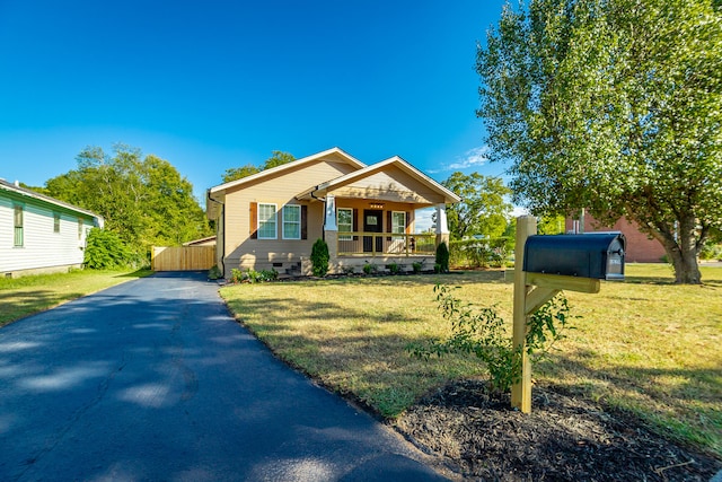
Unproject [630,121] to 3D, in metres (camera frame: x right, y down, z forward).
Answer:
(7.91, -3.52, 9.12)

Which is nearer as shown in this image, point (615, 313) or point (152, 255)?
point (615, 313)

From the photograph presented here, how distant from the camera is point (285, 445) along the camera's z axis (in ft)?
7.04

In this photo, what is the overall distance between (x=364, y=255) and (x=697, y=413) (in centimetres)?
1182

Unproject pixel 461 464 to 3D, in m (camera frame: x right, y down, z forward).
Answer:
(0.62, 1.37, 1.90)

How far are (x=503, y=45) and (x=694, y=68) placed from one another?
18.4ft

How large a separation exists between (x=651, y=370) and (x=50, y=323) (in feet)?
30.3

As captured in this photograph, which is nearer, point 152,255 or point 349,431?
point 349,431

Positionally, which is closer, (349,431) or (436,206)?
(349,431)

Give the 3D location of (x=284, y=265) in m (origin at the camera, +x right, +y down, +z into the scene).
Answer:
(-3.44, 1.12, 14.02)

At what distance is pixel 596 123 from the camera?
8.84 metres

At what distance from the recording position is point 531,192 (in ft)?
40.2

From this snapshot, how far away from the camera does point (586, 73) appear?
8.63 meters

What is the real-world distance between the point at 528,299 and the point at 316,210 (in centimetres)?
1314

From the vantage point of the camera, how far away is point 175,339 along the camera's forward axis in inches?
189

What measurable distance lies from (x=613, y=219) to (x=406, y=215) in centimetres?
880

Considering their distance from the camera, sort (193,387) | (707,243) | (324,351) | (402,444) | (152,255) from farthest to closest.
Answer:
1. (152,255)
2. (707,243)
3. (324,351)
4. (193,387)
5. (402,444)

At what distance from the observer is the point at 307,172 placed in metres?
14.7

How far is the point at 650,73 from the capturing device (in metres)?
9.30

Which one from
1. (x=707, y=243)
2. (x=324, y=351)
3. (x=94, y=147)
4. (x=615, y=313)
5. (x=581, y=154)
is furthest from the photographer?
(x=94, y=147)

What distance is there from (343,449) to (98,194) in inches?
1670

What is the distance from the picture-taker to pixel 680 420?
7.72 feet

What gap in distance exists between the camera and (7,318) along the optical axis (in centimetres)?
588
